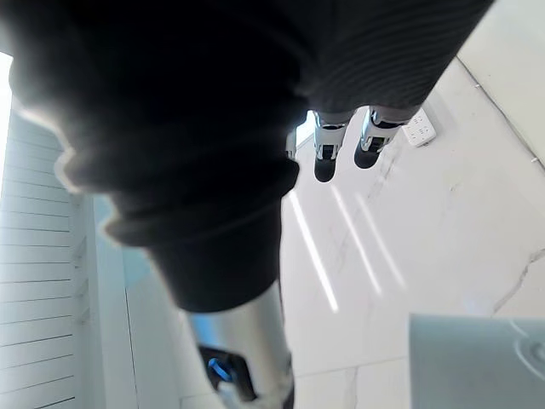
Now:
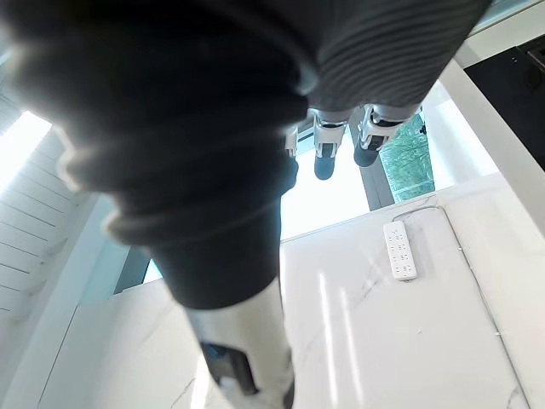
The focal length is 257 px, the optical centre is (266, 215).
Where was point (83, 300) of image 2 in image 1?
[128, 283]
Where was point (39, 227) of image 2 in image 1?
[56, 236]
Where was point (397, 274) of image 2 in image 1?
[414, 141]
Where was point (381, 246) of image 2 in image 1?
hidden
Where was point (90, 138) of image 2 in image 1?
on the gripper
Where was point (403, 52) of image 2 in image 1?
on the gripper
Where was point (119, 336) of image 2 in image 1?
hidden
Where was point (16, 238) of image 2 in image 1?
[41, 254]
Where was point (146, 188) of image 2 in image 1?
on the gripper
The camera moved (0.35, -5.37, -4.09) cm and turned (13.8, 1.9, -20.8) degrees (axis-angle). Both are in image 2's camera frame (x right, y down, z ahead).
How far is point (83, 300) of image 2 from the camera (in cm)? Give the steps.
Same point in image 1: (128, 283)
Lens distortion: small
Corrected for the turn = (128, 283) rotated by (-13.8, -1.9, 20.8) degrees = (78, 293)
Shift in y = 293 - 300 = -7 px, too small to triangulate
Depth ≈ 163.0 cm
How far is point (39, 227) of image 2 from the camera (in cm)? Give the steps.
Same point in image 1: (56, 236)
Lens distortion: small
Corrected for the turn = (56, 236) rotated by (-13.8, -1.9, 20.8) degrees = (34, 218)
Shift in y = 218 - 227 = -9 px, too small to triangulate
Depth ≈ 164.4 cm
